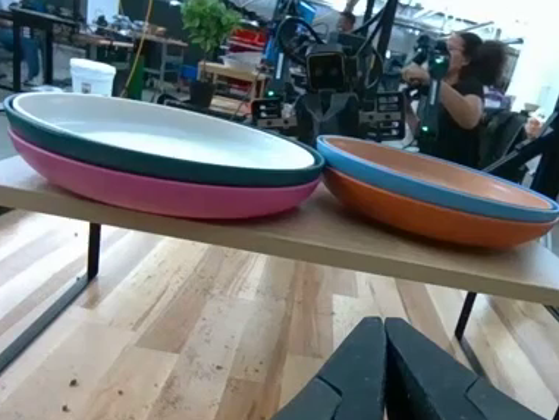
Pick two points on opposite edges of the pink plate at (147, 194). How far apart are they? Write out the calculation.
Real size ≈ 14.6 cm
Edge pixels: (28, 163), (295, 206)
Apparent size = √((295 − 28)² + (206 − 163)²) = 270 px
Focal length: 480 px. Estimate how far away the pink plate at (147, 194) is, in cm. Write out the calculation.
Distance from the camera = focal length × real size ÷ apparent size = 480 × 14.6 ÷ 270 = 26.0 cm
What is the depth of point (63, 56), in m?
4.823
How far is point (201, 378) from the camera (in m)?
0.374
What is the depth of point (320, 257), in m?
0.285
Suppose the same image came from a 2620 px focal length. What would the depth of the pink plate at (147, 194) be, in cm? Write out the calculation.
Distance from the camera = focal length × real size ÷ apparent size = 2620 × 14.6 ÷ 270 = 141.7 cm
